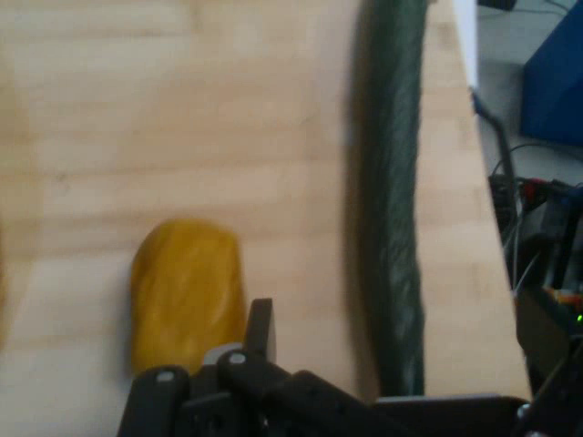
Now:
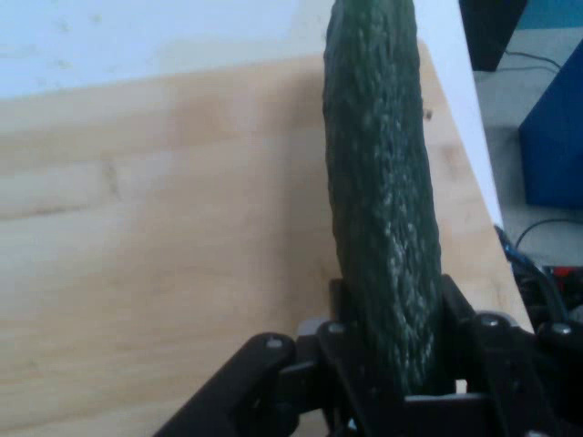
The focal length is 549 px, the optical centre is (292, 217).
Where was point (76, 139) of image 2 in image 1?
out of view
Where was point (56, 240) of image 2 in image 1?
[156, 55]
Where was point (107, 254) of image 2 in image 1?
[191, 69]
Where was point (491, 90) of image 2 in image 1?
[505, 28]
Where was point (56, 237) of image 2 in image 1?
[156, 53]
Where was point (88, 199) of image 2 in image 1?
[179, 30]
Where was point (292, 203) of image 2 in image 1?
[325, 51]
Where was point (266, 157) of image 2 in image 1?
[309, 16]
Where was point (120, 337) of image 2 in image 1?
[198, 125]
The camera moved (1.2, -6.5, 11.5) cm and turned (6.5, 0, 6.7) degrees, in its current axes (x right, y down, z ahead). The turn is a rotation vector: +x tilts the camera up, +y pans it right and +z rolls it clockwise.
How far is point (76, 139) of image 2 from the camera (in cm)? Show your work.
Same point in image 1: out of view, so can't triangulate
Depth by eye ~ 28.1 cm
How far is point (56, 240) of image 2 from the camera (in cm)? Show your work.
Same point in image 1: (156, 55)
Lens distortion: small
Without the rotation = (156, 55) rotated by (-6.5, 0, -6.7) degrees = (145, 137)
Parallax in y = 137 - 240 = -103 px
Pixels from centre = 137 - 217 = -80 px
Depth = (focal length * move down - pixels from centre * move ahead) / parallax = (549 * (-6.5) - (-80) * 11.5) / (-103) = (-3568.5 - (-920)) / (-103) = -2648.5 / (-103) = 25.7 cm
